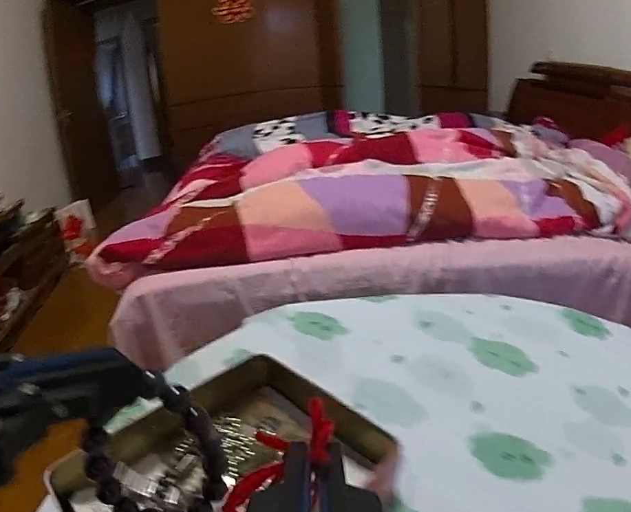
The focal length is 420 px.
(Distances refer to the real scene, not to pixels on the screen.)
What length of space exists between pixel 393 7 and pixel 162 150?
2826 mm

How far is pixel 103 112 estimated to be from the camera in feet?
11.738

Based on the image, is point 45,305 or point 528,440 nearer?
point 528,440

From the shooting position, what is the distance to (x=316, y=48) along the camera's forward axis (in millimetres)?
3013

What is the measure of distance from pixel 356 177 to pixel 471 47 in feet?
9.297

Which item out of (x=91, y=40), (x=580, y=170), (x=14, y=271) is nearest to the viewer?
(x=580, y=170)

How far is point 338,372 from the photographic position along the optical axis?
364mm

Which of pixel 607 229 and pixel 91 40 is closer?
pixel 607 229

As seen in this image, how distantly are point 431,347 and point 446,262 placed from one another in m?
0.589

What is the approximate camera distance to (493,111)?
3191mm

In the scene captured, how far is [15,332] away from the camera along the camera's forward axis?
1541 mm

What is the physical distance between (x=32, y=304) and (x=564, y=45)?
339.1cm

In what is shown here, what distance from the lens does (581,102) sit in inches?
74.22

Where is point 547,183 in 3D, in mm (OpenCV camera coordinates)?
(701, -255, 1148)

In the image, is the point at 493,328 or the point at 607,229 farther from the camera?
the point at 607,229

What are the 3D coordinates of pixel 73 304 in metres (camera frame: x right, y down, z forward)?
(-1.184, 0.187, 1.817)

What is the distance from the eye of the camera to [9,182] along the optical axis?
2.142 meters

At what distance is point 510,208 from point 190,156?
275.3 centimetres

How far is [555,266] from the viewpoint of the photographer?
0.947 metres

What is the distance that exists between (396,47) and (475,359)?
3.619 m

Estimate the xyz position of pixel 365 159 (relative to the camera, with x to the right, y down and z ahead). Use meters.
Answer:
(0.144, -0.287, 1.207)

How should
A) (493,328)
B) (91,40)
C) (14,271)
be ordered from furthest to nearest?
(91,40) > (14,271) > (493,328)

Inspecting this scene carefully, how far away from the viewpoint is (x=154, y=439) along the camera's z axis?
27.2 centimetres
